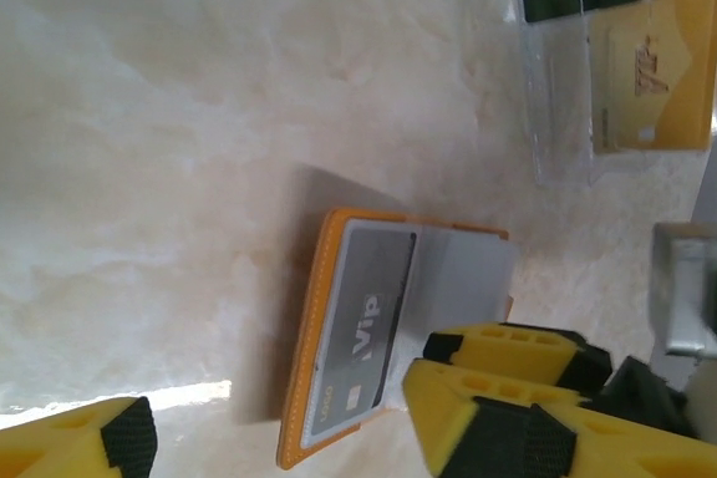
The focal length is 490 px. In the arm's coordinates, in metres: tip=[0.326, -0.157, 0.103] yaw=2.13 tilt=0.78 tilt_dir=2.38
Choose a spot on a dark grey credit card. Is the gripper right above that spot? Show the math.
Dark grey credit card: at (370, 281)
Where the gripper would land: (145, 296)
Offset right in the image ≈ 0.084 m
Offset up in the image ≈ -0.011 m (measured in the arm's xy plane; from this camera angle, the point appears above the landing spot)
Image right, in the arm's axes = (cos(yaw), sin(yaw)) = (cos(2.13), sin(2.13)) = (-0.531, 0.848)
Image up, in the arm's axes = (-sin(yaw), cos(yaw)) = (-0.848, -0.531)
Move = offset right * image right + offset up * image up = 0.084 * (-0.531, 0.848) + (-0.011) * (-0.848, -0.531) = (-0.035, 0.077) m
New position = tip + move = (0.326, -0.157) + (-0.035, 0.077) = (0.291, -0.080) m
Distance to move = sqrt((-0.035)^2 + 0.077^2) = 0.085 m
Lined up (within 0.02 m)? 0.085 >= 0.02, so no
